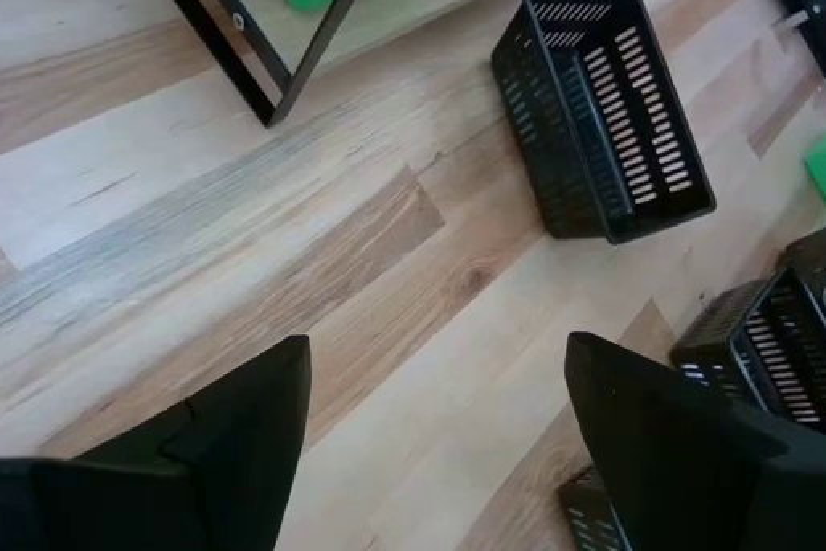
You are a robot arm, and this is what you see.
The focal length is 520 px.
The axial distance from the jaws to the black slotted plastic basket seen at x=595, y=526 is 11.7cm.
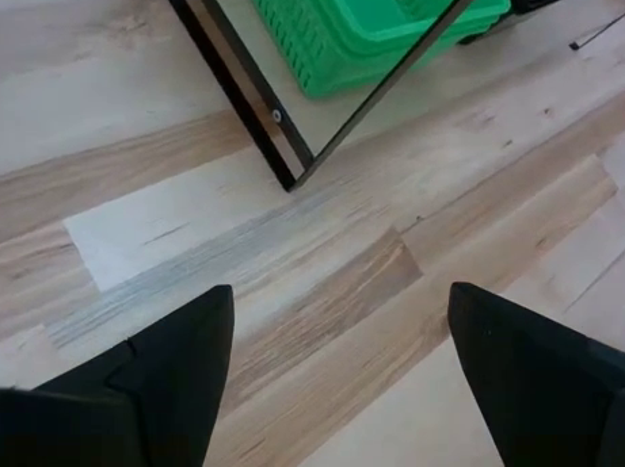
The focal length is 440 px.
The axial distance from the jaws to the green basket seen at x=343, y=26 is 11.9cm.
